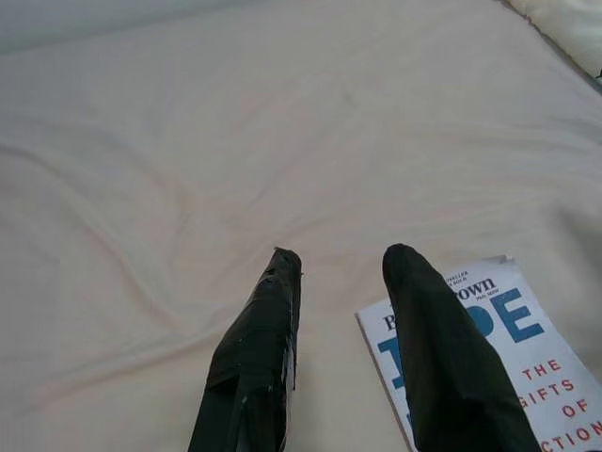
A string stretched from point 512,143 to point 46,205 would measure 59.0 centimeters.
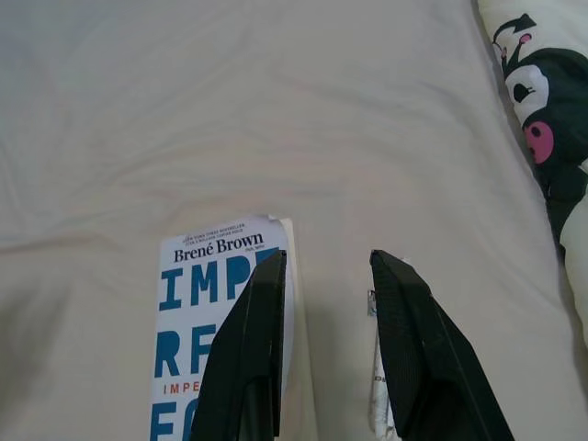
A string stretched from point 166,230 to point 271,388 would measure 36.1 centimeters.
